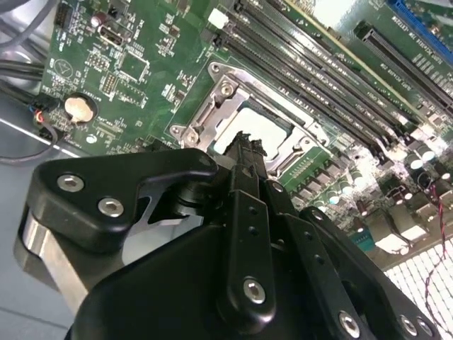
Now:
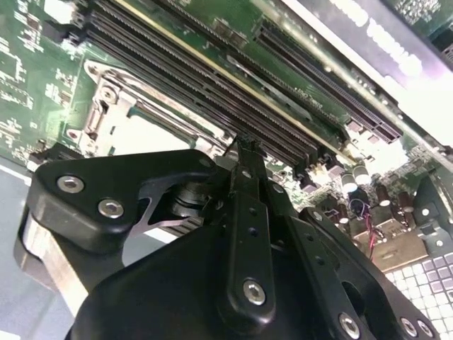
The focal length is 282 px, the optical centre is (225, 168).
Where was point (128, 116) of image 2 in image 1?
[238, 109]
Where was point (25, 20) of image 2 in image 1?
[167, 30]
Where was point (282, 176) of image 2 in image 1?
[356, 159]
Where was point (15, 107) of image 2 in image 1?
[127, 107]
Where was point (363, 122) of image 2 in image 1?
[435, 104]
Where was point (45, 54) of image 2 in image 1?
[174, 58]
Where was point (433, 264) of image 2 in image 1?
out of view
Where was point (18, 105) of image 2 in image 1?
[131, 105]
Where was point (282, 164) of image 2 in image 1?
[359, 148]
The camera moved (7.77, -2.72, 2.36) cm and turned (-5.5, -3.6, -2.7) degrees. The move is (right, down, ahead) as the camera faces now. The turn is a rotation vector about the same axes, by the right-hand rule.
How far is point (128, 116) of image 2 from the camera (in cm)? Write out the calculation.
Same point in image 1: (238, 109)
Lens distortion: small
Corrected for the turn = (238, 109) rotated by (5.5, 3.6, 2.7) degrees = (260, 81)
Shift in x = 260 - 128 = 132 px
Pixels from centre = 260 - 225 = 35 px
Depth = (focal length × move right - pixels from centre × move ahead) / shift = (282 × 7.77 - 35 × 2.36) / 132 = (2191.14 - 82.6) / 132 = 2108.54 / 132 = 16.0 cm
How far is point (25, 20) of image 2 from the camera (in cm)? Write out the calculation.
Same point in image 1: (167, 30)
Lens distortion: small
Corrected for the turn = (167, 30) rotated by (5.5, 3.6, 2.7) degrees = (190, -6)
Shift in x = 190 - 25 = 165 px
Pixels from centre = 190 - 225 = -35 px
Depth = (focal length × move right - pixels from centre × move ahead) / shift = (282 × 7.77 - (-35) × 2.36) / 165 = (2191.14 - (-82.6)) / 165 = 2273.74 / 165 = 13.8 cm
